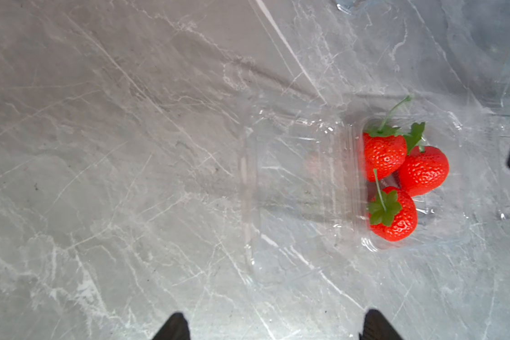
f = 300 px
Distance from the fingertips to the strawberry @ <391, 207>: 0.166 metres.
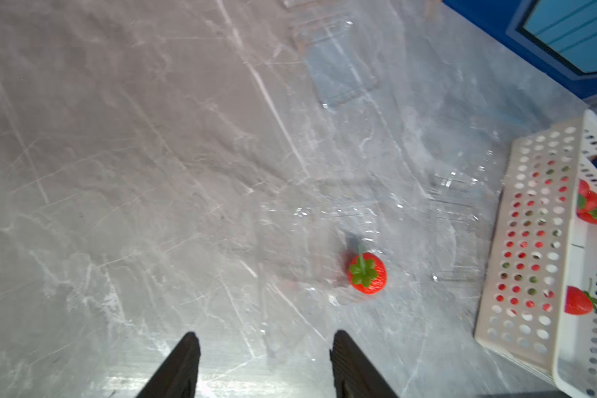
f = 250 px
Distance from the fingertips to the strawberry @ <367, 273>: 0.186 metres.
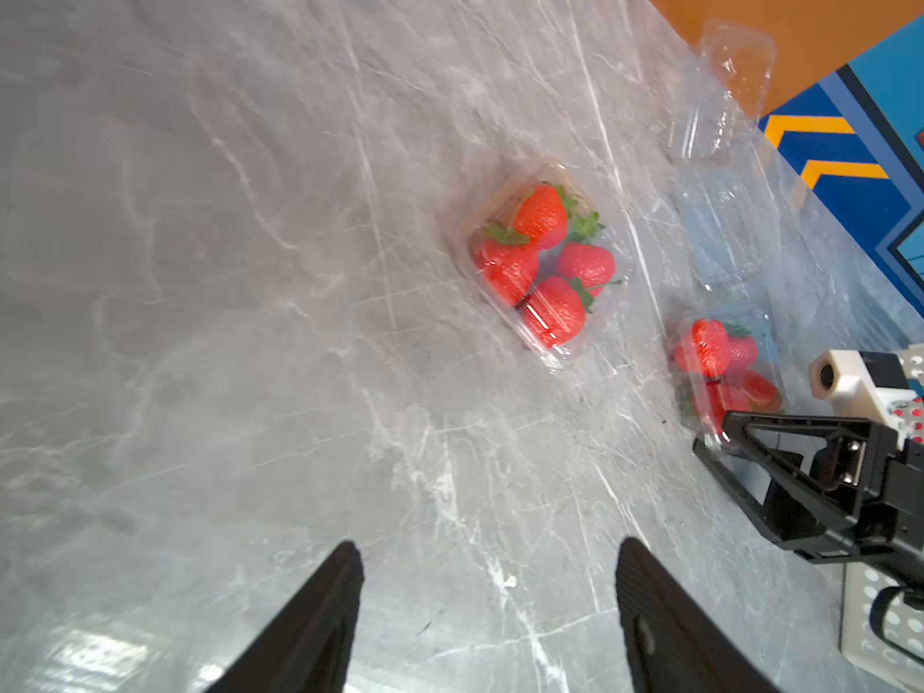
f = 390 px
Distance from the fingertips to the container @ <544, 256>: 0.172 metres.
